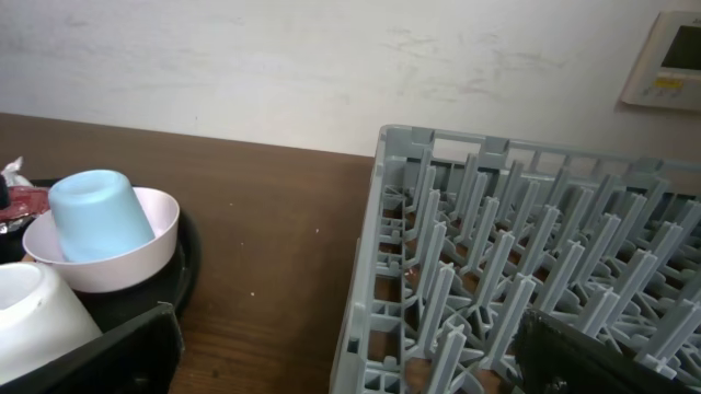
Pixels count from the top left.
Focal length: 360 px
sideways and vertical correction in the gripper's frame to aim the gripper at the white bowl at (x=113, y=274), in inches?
left 7.3 in, down 4.0 in

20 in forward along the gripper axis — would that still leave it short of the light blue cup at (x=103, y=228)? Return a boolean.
false

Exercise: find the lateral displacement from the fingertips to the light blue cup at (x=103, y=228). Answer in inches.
left 7.8 in

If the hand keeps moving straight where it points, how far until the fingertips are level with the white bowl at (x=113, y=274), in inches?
about 6.1 in

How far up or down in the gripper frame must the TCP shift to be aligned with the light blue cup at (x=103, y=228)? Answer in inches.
down 2.8 in

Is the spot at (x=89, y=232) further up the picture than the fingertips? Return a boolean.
true

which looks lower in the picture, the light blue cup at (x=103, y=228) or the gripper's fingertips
the gripper's fingertips

